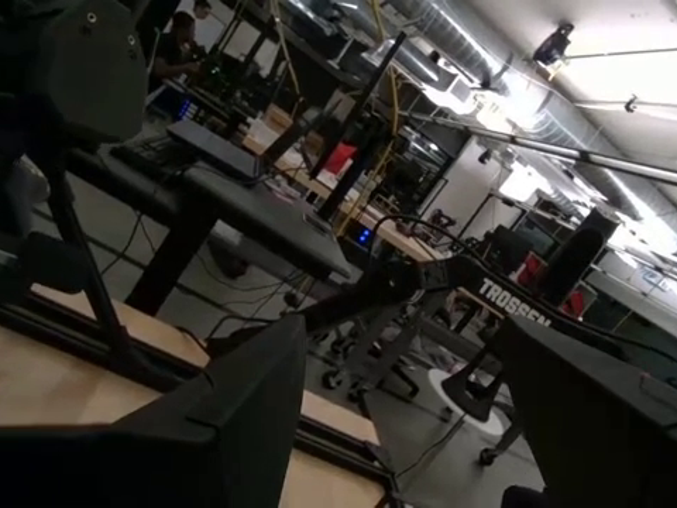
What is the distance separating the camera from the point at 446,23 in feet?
15.15

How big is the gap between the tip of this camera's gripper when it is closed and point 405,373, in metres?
3.46

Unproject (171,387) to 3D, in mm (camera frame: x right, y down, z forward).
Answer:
(-257, 205, 717)

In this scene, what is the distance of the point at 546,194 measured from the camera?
212.57 inches

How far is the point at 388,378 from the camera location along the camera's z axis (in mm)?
3415

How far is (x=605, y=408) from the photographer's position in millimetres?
66

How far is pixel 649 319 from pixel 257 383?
248.36 inches

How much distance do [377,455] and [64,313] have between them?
1.975ft

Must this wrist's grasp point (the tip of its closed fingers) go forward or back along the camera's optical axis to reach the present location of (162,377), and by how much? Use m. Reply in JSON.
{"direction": "forward", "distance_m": 0.602}

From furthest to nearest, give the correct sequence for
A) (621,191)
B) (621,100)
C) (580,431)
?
(621,191) → (621,100) → (580,431)

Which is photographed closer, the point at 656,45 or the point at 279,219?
the point at 279,219

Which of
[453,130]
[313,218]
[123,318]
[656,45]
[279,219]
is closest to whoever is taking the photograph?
[123,318]

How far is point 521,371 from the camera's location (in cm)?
9.3

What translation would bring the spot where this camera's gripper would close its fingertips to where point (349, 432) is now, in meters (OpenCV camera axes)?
(0.006, 0.336, 0.803)

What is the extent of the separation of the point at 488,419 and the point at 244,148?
168.6cm

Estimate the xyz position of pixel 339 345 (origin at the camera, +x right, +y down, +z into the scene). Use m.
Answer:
(0.009, 0.636, 3.214)

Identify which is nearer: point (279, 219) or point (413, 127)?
point (279, 219)

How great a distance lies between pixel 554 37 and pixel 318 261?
3.97m

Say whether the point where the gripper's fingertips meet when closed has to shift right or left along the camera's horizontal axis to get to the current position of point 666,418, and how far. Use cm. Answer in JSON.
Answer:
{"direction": "right", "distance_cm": 2.7}

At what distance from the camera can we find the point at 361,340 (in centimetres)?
287.6

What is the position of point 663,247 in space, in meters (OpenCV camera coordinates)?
(3.862, -0.077, 5.228)

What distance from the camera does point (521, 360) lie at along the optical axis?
0.304 feet

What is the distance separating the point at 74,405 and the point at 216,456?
0.65m

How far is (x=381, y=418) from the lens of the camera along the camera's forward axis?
2910mm

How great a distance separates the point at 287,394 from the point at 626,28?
173.94 inches

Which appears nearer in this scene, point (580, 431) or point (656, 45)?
point (580, 431)

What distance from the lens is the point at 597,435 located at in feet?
0.22
